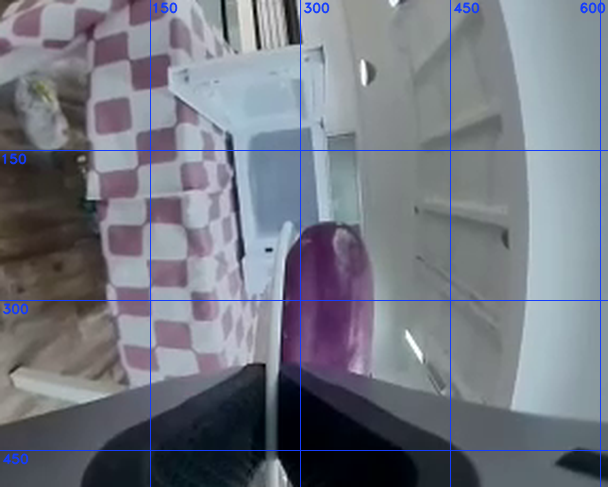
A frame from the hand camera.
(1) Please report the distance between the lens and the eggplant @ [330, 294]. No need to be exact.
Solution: The camera is separated from the eggplant @ [330, 294] by 15 centimetres.
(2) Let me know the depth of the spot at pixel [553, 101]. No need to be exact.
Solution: The spot at pixel [553, 101] has a depth from the camera of 151 centimetres.
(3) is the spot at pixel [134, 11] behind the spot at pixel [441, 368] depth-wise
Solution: no
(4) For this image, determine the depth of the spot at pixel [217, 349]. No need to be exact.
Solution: The camera is separated from the spot at pixel [217, 349] by 62 centimetres.
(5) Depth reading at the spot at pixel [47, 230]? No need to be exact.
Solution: The estimated depth of the spot at pixel [47, 230] from the camera is 95 centimetres.
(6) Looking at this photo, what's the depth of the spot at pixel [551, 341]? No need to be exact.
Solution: Along the camera's viewing axis, the spot at pixel [551, 341] is 179 centimetres out.
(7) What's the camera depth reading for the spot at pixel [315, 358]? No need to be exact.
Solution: The estimated depth of the spot at pixel [315, 358] from the camera is 14 centimetres.
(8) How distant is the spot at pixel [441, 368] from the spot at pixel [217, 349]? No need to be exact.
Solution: The direct distance between the spot at pixel [217, 349] and the spot at pixel [441, 368] works out to 558 centimetres.
